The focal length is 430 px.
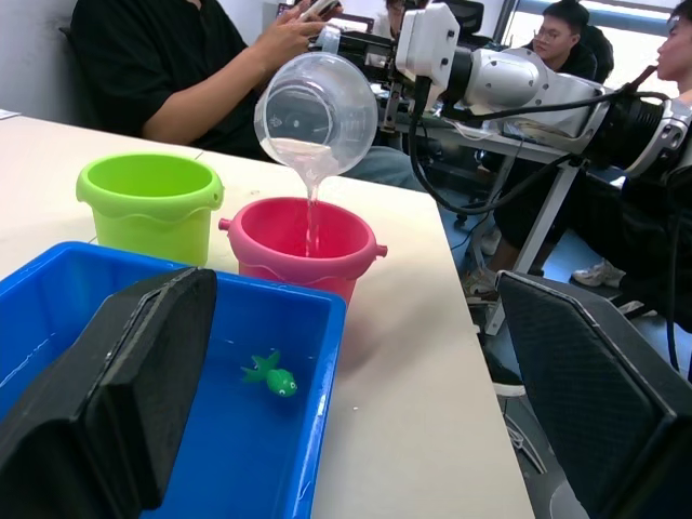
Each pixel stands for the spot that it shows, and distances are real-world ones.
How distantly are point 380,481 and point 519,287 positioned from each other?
21.9cm

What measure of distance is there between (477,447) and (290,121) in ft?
0.94

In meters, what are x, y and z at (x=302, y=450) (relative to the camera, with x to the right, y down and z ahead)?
(-0.019, 0.089, 0.193)

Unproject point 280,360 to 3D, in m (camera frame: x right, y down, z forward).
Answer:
(-0.046, 0.076, 0.311)

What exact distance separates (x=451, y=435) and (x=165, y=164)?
359mm

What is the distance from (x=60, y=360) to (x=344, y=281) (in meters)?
0.28

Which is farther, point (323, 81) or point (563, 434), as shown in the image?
point (323, 81)

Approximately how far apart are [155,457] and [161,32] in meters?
1.01

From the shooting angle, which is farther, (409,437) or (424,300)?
(424,300)

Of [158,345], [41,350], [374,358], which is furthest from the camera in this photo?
[374,358]

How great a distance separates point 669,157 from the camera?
347 mm

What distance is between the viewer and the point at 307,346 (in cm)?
30.6

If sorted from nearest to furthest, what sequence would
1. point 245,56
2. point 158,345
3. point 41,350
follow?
1. point 158,345
2. point 41,350
3. point 245,56

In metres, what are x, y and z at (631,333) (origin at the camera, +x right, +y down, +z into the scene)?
(0.047, 0.013, 0.068)

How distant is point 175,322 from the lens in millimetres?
73

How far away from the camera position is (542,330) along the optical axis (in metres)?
0.08

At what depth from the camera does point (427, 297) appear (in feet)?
1.50

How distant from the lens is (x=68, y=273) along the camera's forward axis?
11.28 inches

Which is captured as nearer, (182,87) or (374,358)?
(374,358)

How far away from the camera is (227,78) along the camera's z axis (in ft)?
2.92

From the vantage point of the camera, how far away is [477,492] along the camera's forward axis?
10.71 inches

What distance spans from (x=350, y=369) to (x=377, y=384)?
0.03 meters

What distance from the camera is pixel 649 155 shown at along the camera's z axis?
0.35 meters
